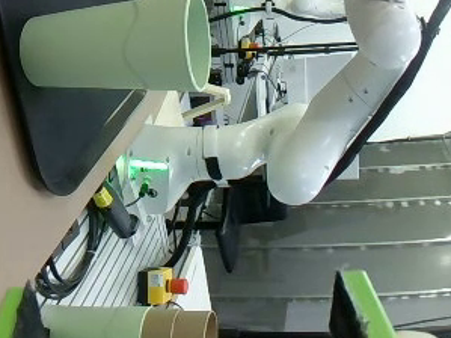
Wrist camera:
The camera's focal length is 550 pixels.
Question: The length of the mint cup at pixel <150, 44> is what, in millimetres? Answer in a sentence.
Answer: Taking its longest dimension, the mint cup at pixel <150, 44> measures about 168 millimetres.

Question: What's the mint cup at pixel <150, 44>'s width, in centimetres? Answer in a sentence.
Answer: In reality, the mint cup at pixel <150, 44> is 7.0 centimetres wide.

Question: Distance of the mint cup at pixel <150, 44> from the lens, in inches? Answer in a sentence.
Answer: The camera sees the mint cup at pixel <150, 44> at a depth of 16.4 inches.

